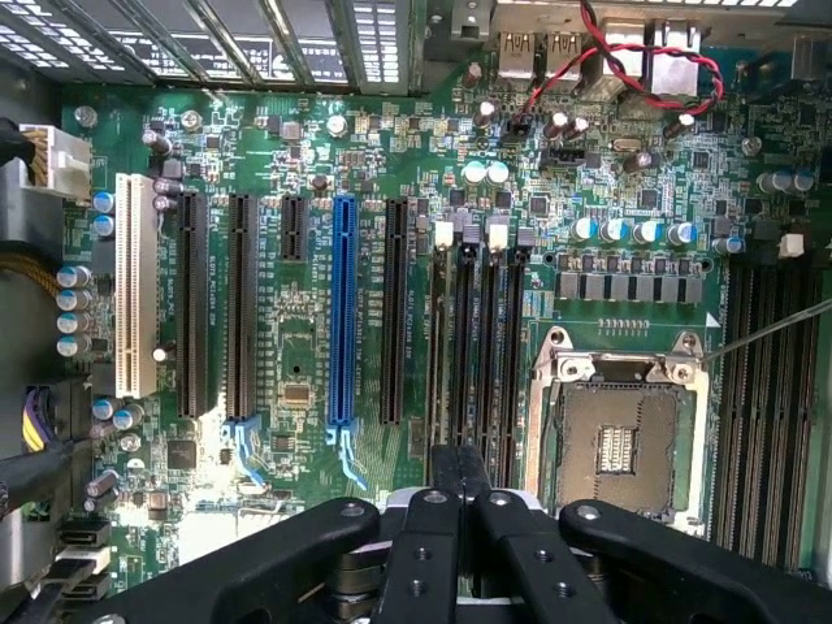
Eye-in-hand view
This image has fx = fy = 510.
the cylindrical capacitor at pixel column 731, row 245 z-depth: 0.203 m
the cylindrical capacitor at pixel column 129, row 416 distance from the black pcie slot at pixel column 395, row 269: 0.120 m
